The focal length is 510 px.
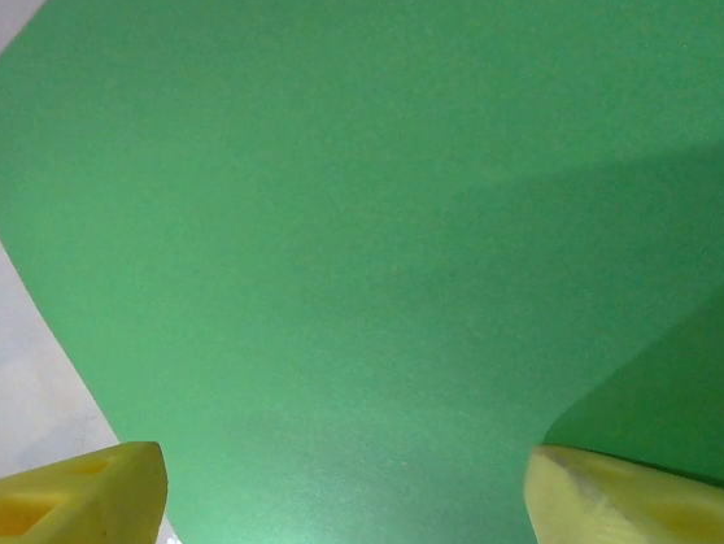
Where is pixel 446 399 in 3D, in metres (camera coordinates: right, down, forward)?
(0.015, 0.023, 0.091)

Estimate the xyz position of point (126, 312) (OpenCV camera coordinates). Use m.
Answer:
(-0.063, 0.011, 0.134)

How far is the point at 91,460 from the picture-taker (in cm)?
8.0

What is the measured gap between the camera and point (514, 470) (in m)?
0.09

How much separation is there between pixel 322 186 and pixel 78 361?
12.5cm

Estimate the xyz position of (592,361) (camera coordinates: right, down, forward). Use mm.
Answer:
(33, 13, 74)

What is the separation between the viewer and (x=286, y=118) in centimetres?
8.3

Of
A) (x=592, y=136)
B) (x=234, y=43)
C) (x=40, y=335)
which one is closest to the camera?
(x=592, y=136)

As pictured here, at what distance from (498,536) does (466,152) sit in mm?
75

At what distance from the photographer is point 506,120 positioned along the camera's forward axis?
0.07 metres

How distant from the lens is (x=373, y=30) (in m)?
0.07

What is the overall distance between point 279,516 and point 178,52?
0.388 ft

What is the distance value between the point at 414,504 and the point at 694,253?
0.245ft

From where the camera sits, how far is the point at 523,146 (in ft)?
0.22

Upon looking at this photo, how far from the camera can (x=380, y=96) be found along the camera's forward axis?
7.4 cm

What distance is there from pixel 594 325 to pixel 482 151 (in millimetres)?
29

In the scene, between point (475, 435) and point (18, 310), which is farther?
point (18, 310)

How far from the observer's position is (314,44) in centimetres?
7.5

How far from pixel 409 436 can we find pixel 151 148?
0.08m

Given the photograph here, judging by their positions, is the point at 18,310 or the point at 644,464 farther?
the point at 18,310

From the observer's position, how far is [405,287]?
0.09 m

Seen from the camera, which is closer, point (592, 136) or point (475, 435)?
point (592, 136)

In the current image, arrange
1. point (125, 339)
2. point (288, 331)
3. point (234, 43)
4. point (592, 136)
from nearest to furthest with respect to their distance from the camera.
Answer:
1. point (592, 136)
2. point (234, 43)
3. point (288, 331)
4. point (125, 339)
